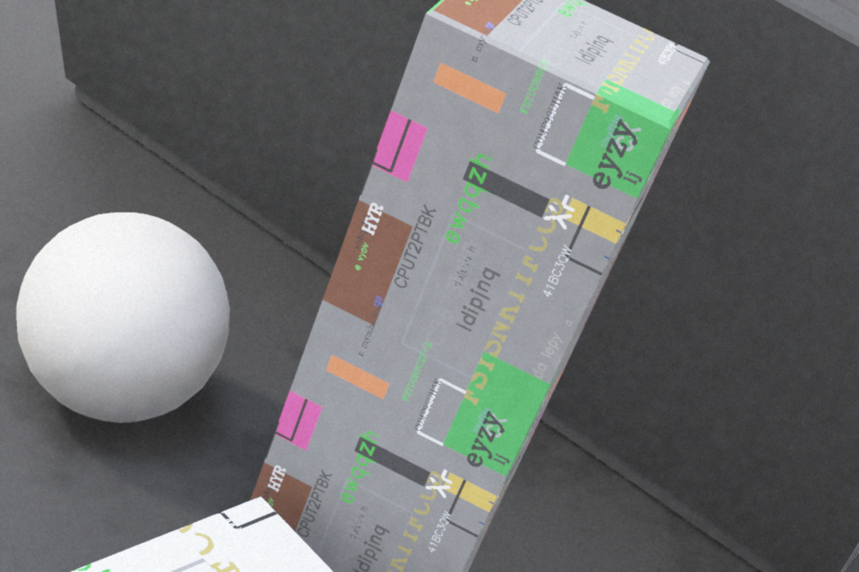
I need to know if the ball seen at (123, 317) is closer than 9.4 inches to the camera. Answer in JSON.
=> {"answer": false}
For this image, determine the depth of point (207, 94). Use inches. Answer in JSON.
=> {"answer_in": 20.5}
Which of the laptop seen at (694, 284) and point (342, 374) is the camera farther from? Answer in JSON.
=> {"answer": "laptop seen at (694, 284)"}
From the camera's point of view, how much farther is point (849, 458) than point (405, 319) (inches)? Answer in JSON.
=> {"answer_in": 4.5}
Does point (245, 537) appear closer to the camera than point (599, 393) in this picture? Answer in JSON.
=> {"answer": true}
